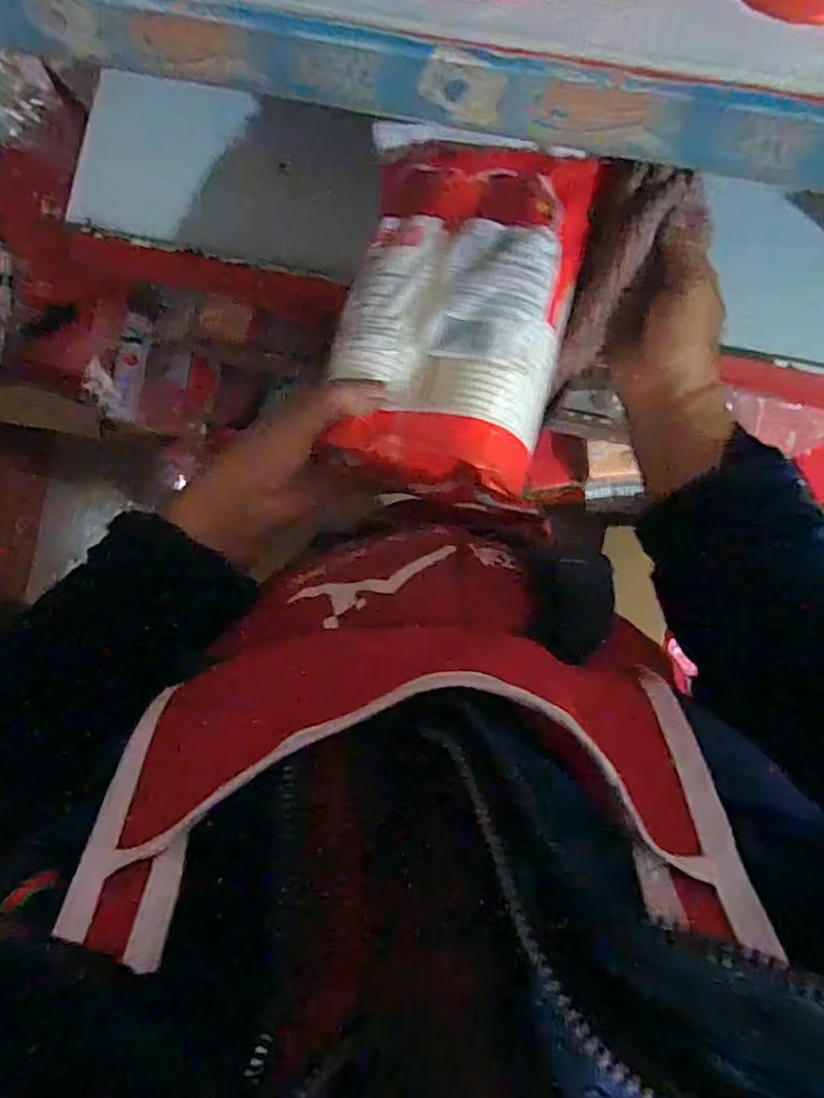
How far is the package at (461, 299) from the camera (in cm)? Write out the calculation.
Edges: (497, 146), (417, 487)
Physical size ≈ 22.7 cm
Apparent size = √((497 − 417)² + (487 − 146)²) = 350 px
Focal length ≈ 620 px
Distance from the camera = focal length × physical size / apparent size = 620 × 22.7 / 350 = 40.2 cm
